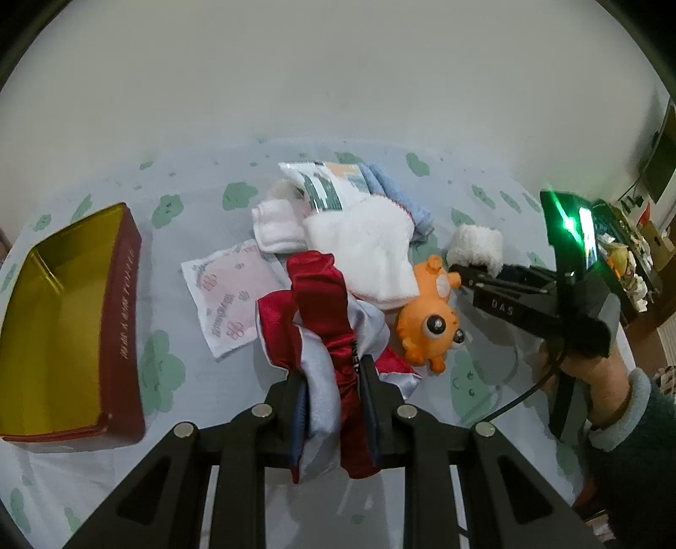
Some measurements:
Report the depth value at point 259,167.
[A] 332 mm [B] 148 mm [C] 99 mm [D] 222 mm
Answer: A
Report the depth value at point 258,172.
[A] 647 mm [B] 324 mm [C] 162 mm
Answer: B
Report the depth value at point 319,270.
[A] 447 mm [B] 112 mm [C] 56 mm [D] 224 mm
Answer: B
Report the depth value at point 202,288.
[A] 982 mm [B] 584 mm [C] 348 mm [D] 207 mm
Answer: D
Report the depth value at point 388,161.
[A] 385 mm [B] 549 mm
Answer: A
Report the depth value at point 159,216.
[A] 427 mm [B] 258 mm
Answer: B
